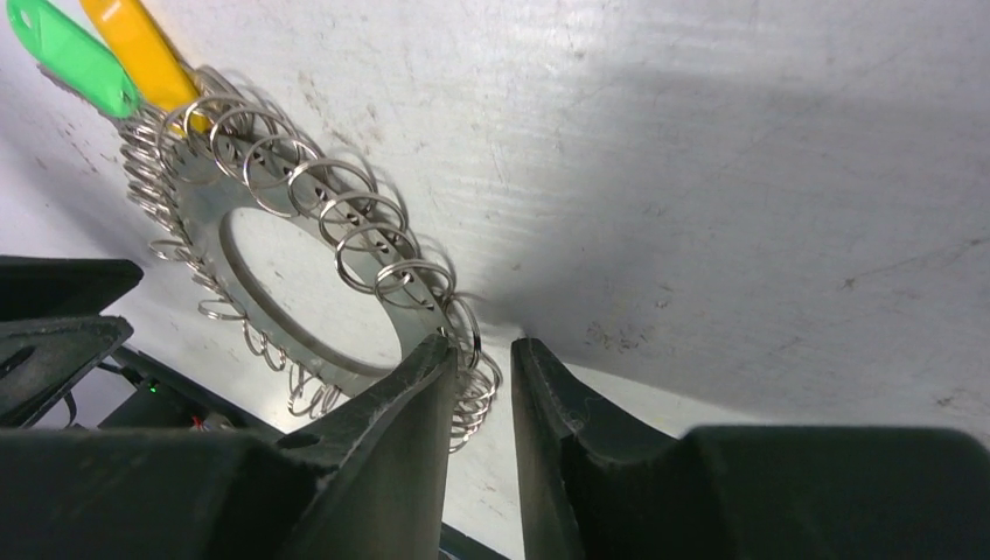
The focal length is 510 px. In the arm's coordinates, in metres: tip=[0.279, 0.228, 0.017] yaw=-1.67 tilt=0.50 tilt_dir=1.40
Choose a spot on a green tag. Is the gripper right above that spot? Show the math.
Green tag: pixel (67, 49)
Spot straight below the gripper: (493, 323)
Gap right in the picture: about -0.152 m
Gap up in the picture: about 0.053 m
Picture right, in the arm's axes = (cos(yaw), sin(yaw)) = (cos(-1.67), sin(-1.67)) = (-0.099, -0.995)
Picture up, in the arm's axes = (-sin(yaw), cos(yaw)) = (0.995, -0.099)
Move = gap right * picture right + gap up * picture up = -0.152 * (-0.099, -0.995) + 0.053 * (0.995, -0.099) = (0.068, 0.146) m
Target = tip + move = (0.279, 0.228) + (0.068, 0.146) = (0.347, 0.374) m
Length of the move = sqrt(0.068^2 + 0.146^2) = 0.161 m
Lined up (within 0.02 m)? 0.161 >= 0.02, so no
